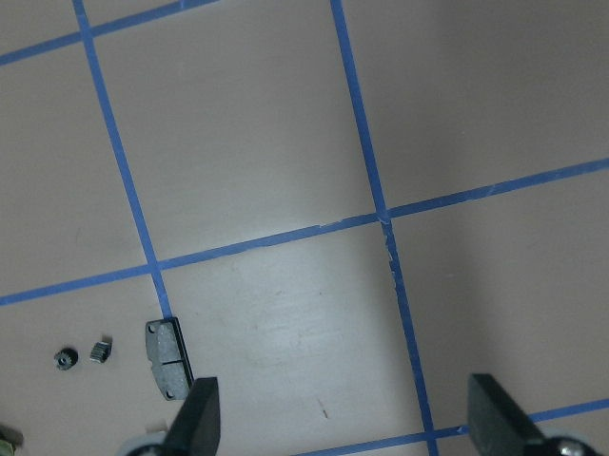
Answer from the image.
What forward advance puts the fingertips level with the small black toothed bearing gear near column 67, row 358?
29.4 centimetres from the fingertips.
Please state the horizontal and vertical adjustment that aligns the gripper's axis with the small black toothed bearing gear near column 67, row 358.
You'd move 26.9 centimetres to the left and 11.4 centimetres down.
